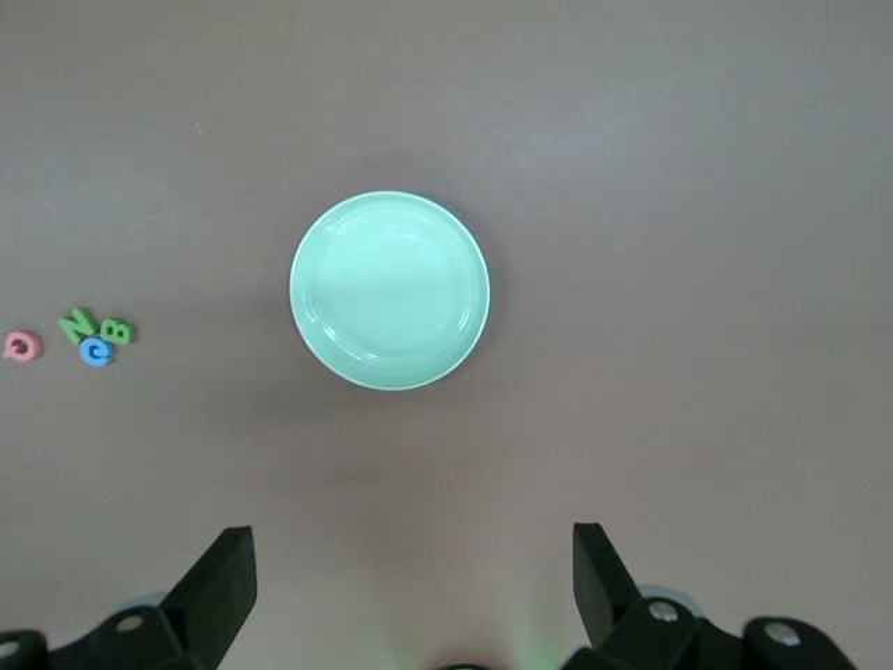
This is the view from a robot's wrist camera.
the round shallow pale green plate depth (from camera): 21.7 in
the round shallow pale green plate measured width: 7.8 in
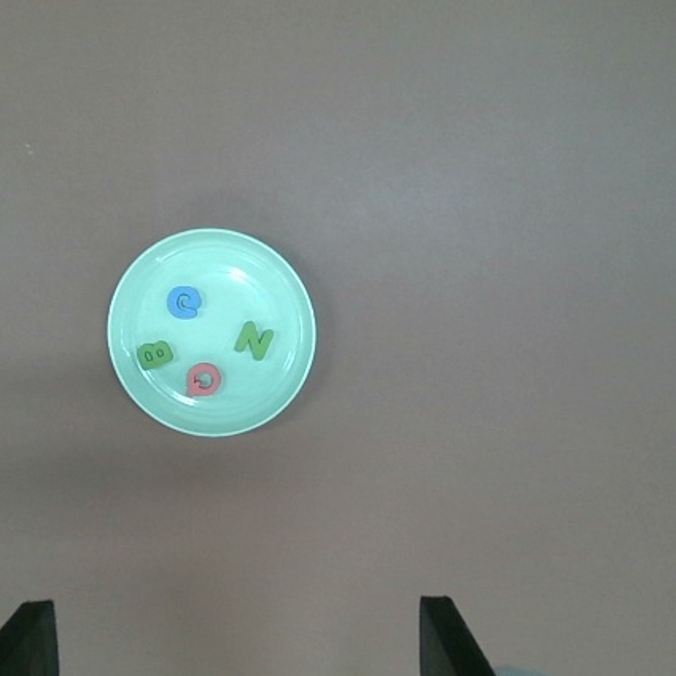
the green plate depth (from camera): 23.9 in
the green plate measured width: 7.8 in
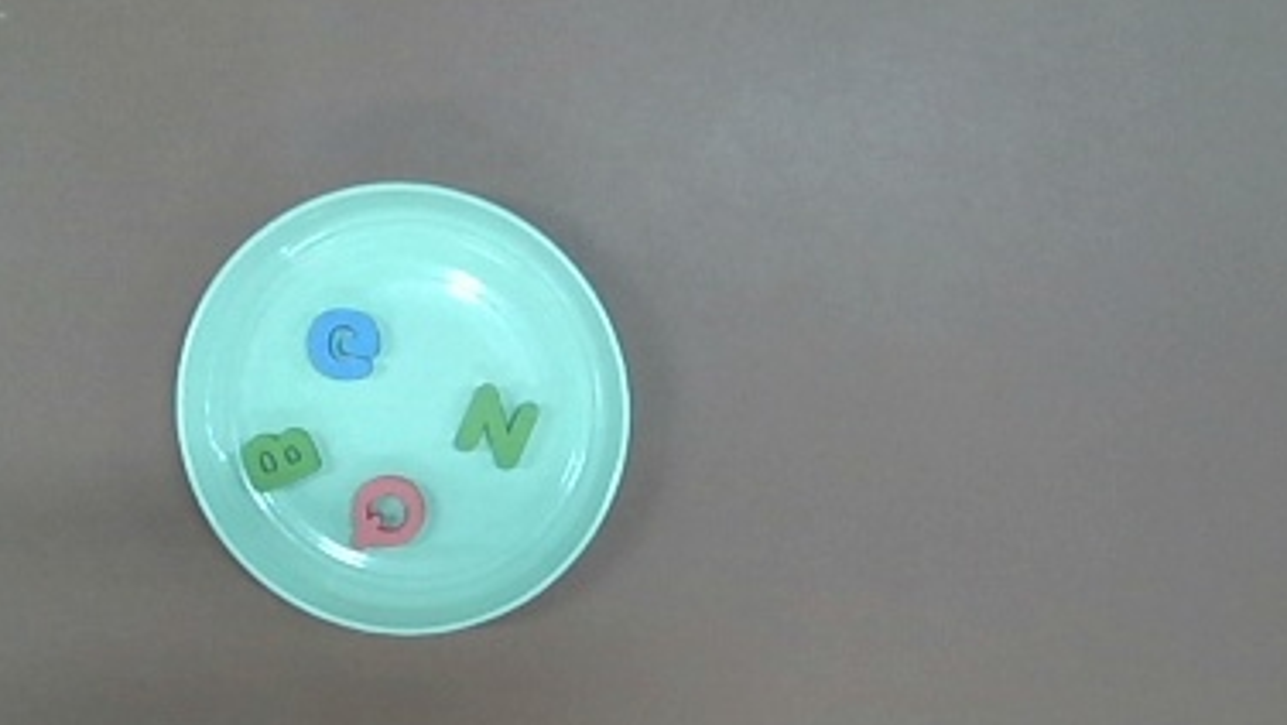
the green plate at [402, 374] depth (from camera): 23.6 in
